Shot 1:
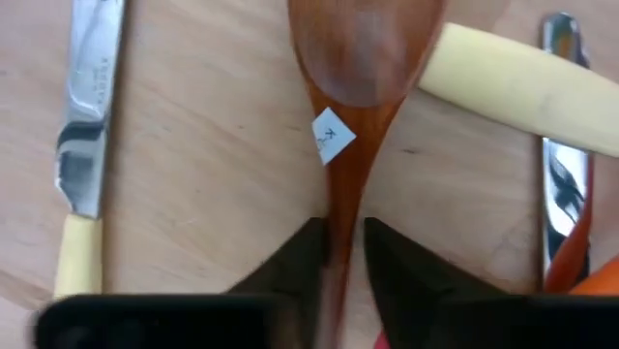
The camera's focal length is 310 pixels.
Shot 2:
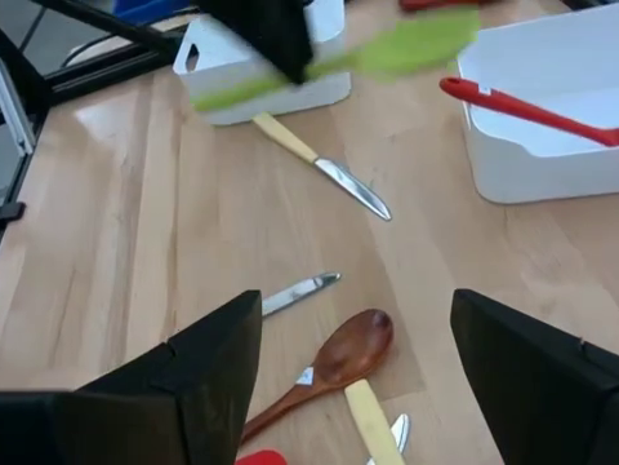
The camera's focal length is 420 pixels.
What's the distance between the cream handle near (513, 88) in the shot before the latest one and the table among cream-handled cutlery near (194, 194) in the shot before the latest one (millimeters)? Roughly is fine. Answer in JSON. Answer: {"answer_mm": 82}
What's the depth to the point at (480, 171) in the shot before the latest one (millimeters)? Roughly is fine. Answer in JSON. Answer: {"answer_mm": 83}
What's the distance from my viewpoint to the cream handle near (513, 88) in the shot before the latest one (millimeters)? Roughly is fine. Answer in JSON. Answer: {"answer_mm": 68}
